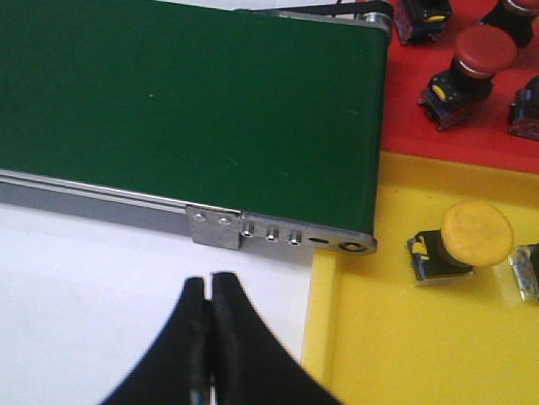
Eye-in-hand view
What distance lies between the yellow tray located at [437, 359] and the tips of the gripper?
It's 268mm.
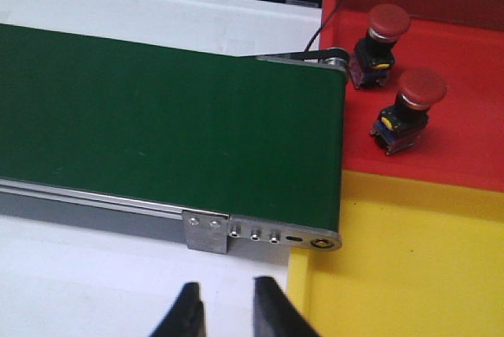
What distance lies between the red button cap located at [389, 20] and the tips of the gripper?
It's 360mm.
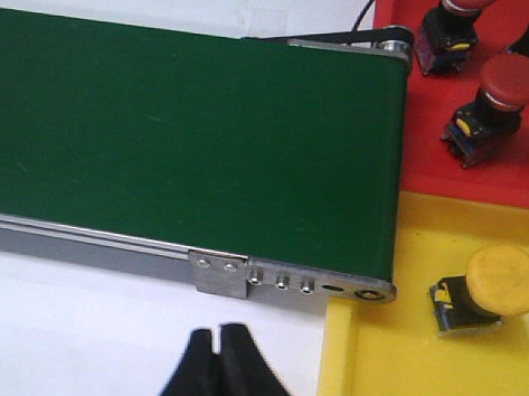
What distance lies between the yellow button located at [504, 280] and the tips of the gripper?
It's 219mm.
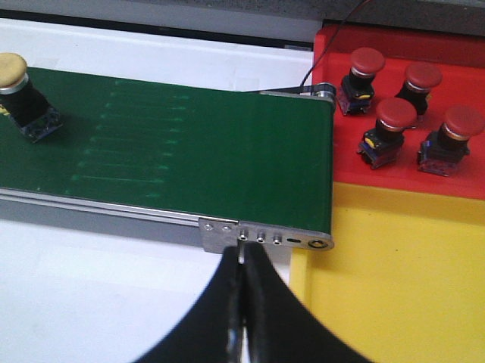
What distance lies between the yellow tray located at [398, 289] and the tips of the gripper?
It's 278mm.
